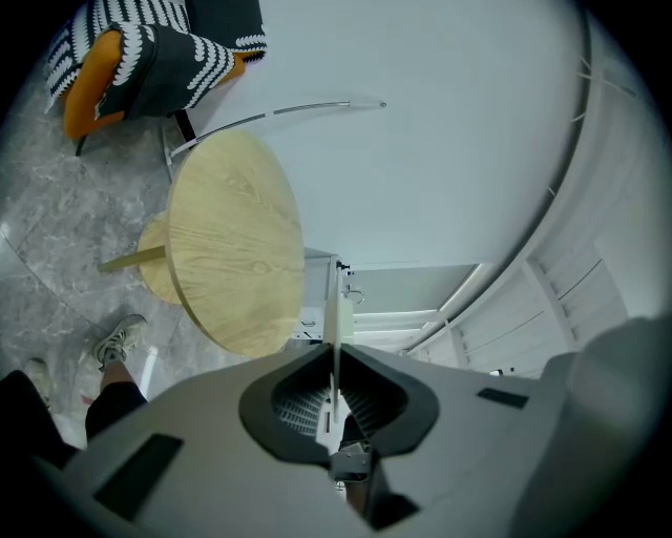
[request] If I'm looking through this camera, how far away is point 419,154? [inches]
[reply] 26.9 in
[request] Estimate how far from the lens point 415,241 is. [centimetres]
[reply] 116.4 cm
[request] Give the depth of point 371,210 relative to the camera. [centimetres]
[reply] 97.9 cm
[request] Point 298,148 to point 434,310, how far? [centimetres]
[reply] 301.7 cm
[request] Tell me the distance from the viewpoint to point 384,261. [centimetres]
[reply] 135.8 cm
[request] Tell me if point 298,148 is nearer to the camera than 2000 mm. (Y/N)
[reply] Y
